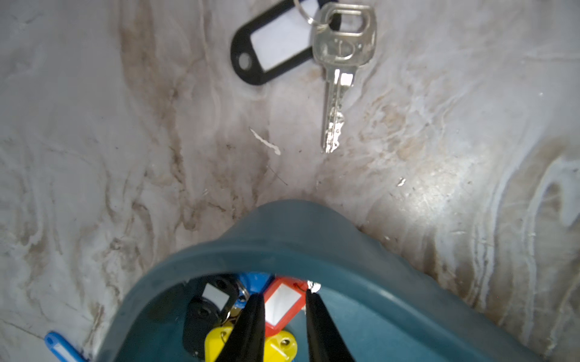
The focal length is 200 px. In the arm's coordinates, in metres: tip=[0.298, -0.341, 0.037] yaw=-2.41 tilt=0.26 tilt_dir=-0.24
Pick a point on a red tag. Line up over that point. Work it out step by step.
Red tag: pixel (282, 305)
Where the gripper would land: (291, 278)
Gap right in the picture ≈ -0.006 m
Gap up in the picture ≈ -0.017 m
Picture right, in the arm's axes = (cos(yaw), sin(yaw)) = (cos(-2.41), sin(-2.41)) = (-0.744, -0.668)
Picture up, in the arm's axes = (-sin(yaw), cos(yaw)) = (0.668, -0.744)
Move = gap right × picture right + gap up × picture up = -0.006 × (-0.744, -0.668) + (-0.017) × (0.668, -0.744) = (-0.007, 0.017) m
Goal = tip + move = (0.298, -0.341) + (-0.007, 0.017) = (0.291, -0.324) m
Length of the move = √((-0.007)² + 0.017²) = 0.018 m
Lined up to begin with (within 0.02 m)? 0.018 < 0.02, so yes
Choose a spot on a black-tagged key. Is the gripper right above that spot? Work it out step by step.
Black-tagged key: pixel (339, 47)
Where the gripper would land: (291, 278)
Gap right in the picture ≈ 0.019 m
Gap up in the picture ≈ 0.104 m
Picture right, in the arm's axes = (cos(yaw), sin(yaw)) = (cos(-2.41), sin(-2.41)) = (-0.744, -0.668)
Picture up, in the arm's axes = (-sin(yaw), cos(yaw)) = (0.668, -0.744)
Move = gap right × picture right + gap up × picture up = 0.019 × (-0.744, -0.668) + 0.104 × (0.668, -0.744) = (0.055, -0.090) m
Goal = tip + move = (0.298, -0.341) + (0.055, -0.090) = (0.353, -0.431) m
Length of the move = √(0.055² + (-0.090)²) = 0.105 m
Lined up (within 0.02 m)? 0.105 ≥ 0.02, so no
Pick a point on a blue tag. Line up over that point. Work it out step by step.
Blue tag: pixel (59, 345)
Where the gripper would land: (291, 278)
Gap right in the picture ≈ -0.206 m
Gap up in the picture ≈ -0.095 m
Picture right, in the arm's axes = (cos(yaw), sin(yaw)) = (cos(-2.41), sin(-2.41)) = (-0.744, -0.668)
Picture up, in the arm's axes = (-sin(yaw), cos(yaw)) = (0.668, -0.744)
Move = gap right × picture right + gap up × picture up = -0.206 × (-0.744, -0.668) + (-0.095) × (0.668, -0.744) = (0.090, 0.208) m
Goal = tip + move = (0.298, -0.341) + (0.090, 0.208) = (0.388, -0.133) m
Length of the move = √(0.090² + 0.208²) = 0.227 m
Lined up to begin with (within 0.02 m)? 0.227 ≥ 0.02, so no
